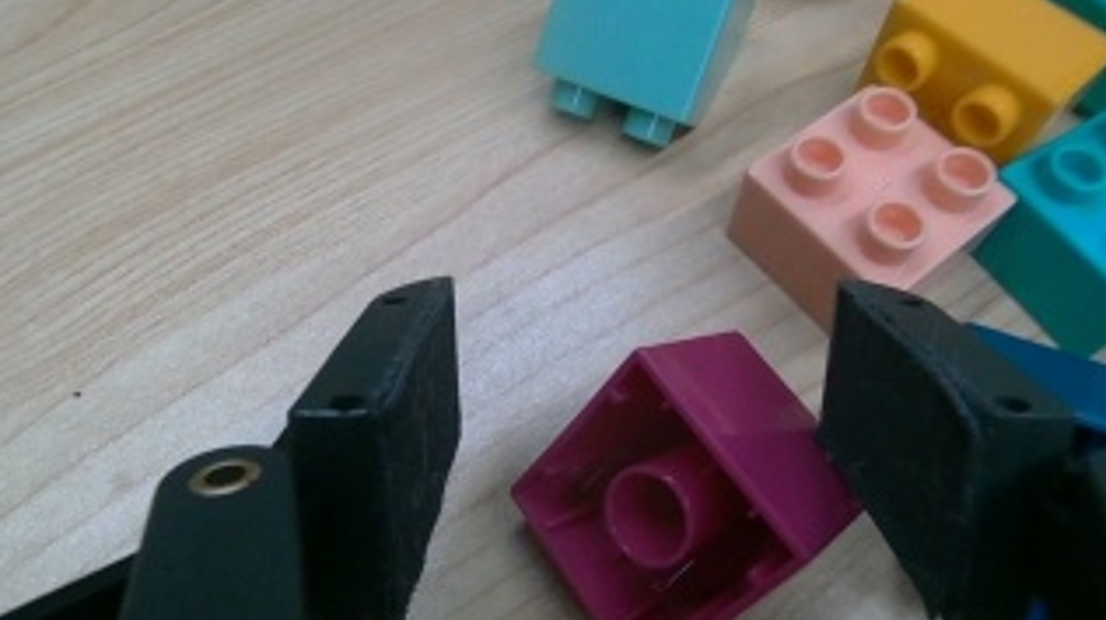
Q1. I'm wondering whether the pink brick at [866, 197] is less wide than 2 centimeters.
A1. No

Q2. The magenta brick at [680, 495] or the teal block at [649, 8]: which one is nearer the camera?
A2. The magenta brick

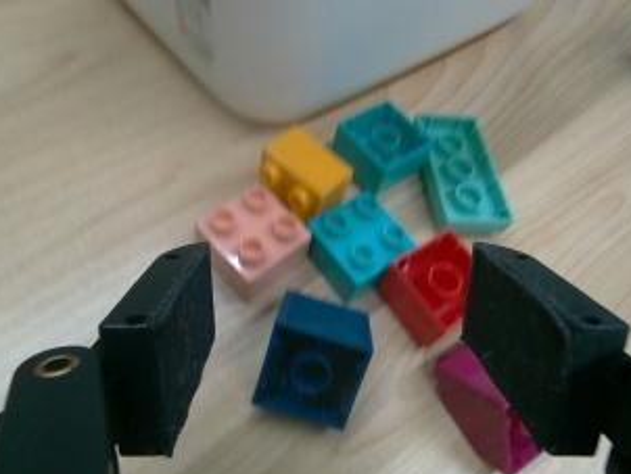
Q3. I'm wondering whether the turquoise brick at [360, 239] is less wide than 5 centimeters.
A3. Yes

